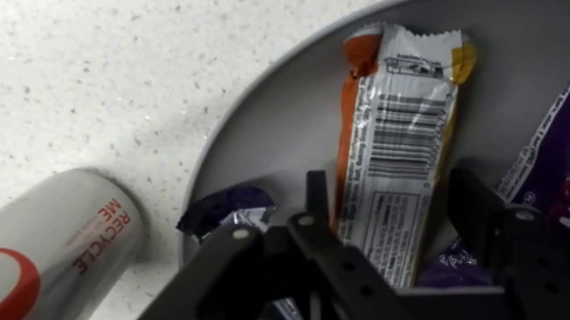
depth of the spot at [266, 12]: 169 mm.
lens-to-grey plate at [296, 114] distance: 178 mm.
dist the spot at [266, 12] to the grey plate at [296, 114]: 42 mm.
farther item, the spot at [483, 206] vs the spot at [182, 67]: The spot at [182, 67].
Euclidean the spot at [475, 181]–the spot at [70, 171]: 179 mm.
deeper of the spot at [421, 126] and the spot at [70, 171]: The spot at [70, 171].
